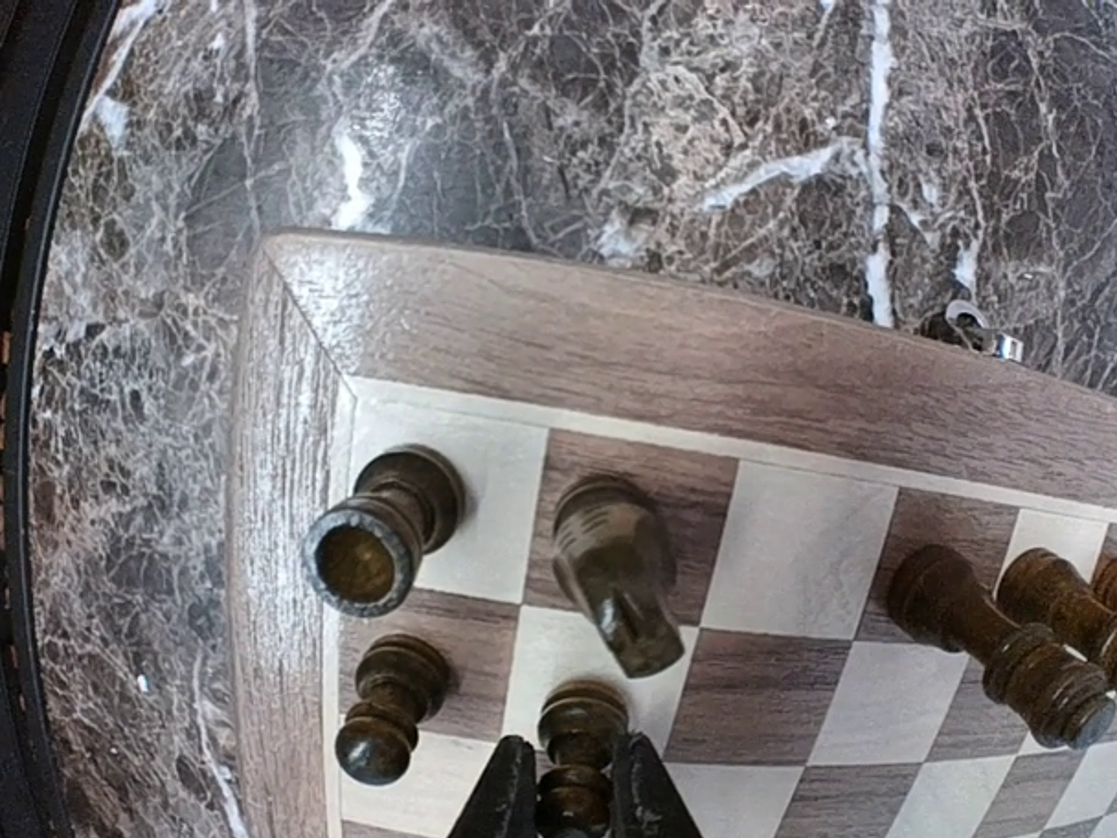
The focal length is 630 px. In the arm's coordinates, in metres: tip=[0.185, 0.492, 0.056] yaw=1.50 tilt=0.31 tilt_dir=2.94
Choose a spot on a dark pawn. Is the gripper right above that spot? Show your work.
Dark pawn: pixel (401, 675)
Where the gripper would land: (565, 654)
Offset right in the picture ≈ -0.027 m
Offset up in the picture ≈ 0.015 m (as if seen from straight overhead; perspective puts the point's pixel below the landing spot)
Picture right, in the arm's axes = (cos(yaw), sin(yaw)) = (cos(1.50), sin(1.50)) = (0.071, 0.997)
Picture up, in the arm's axes = (-sin(yaw), cos(yaw)) = (-0.997, 0.071)
Move = offset right · picture right + offset up · picture up = -0.027 · (0.071, 0.997) + 0.015 · (-0.997, 0.071) = (-0.017, -0.026) m
New position = tip + move = (0.185, 0.492) + (-0.017, -0.026) = (0.168, 0.466) m
Distance to move = √((-0.017)² + (-0.026)²) = 0.031 m
Lined up (within 0.02 m)? 0.031 ≥ 0.02, so no
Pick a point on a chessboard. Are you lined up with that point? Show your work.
Chessboard: pixel (838, 752)
Where the gripper would land: (565, 654)
Offset right in the picture ≈ 0.054 m
Offset up in the picture ≈ -0.013 m
Picture right, in the arm's axes = (cos(yaw), sin(yaw)) = (cos(1.50), sin(1.50)) = (0.071, 0.997)
Picture up, in the arm's axes = (-sin(yaw), cos(yaw)) = (-0.997, 0.071)
Move = offset right · picture right + offset up · picture up = 0.054 · (0.071, 0.997) + (-0.013) · (-0.997, 0.071) = (0.017, 0.053) m
New position = tip + move = (0.185, 0.492) + (0.017, 0.053) = (0.202, 0.545) m
Distance to move = √(0.017² + 0.053²) = 0.056 m
Lined up (within 0.02 m)? 0.056 ≥ 0.02, so no
